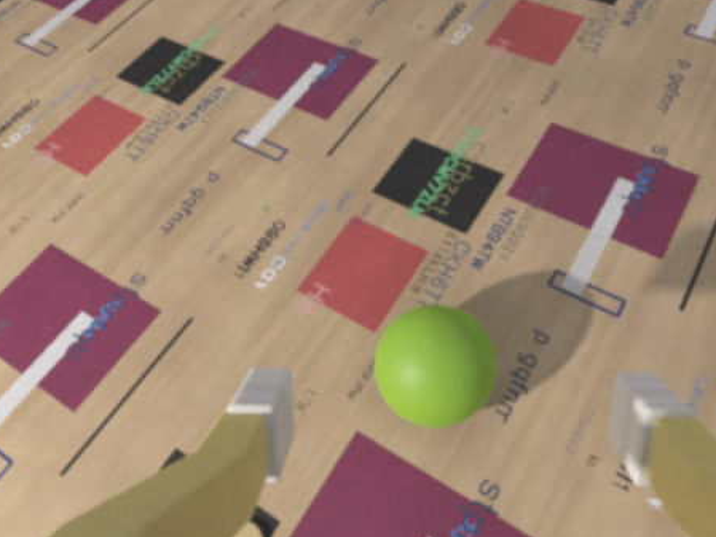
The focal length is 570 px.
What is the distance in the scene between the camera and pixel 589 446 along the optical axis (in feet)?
0.641

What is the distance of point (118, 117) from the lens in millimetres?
319

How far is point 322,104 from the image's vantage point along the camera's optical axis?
0.988 ft

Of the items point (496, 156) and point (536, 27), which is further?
point (536, 27)

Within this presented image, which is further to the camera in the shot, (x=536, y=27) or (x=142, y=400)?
(x=536, y=27)

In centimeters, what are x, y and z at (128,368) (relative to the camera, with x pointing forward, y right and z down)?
(24.1, -9.3, 4.1)

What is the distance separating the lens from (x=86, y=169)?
302 millimetres

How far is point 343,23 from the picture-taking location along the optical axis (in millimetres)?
332

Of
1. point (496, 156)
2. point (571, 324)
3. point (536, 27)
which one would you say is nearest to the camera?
point (571, 324)

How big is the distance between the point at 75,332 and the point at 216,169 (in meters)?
0.098

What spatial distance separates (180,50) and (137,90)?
3.6cm

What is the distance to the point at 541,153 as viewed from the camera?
263 millimetres

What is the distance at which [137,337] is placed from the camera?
0.248m

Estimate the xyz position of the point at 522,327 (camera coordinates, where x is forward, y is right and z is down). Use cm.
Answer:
(22.2, 6.6, 2.4)

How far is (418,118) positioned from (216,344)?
0.483 ft

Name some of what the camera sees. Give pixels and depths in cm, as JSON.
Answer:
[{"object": "ball", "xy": [436, 365], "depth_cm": 17.7}]

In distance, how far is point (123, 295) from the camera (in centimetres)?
26.0

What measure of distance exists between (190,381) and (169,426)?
1.8 cm
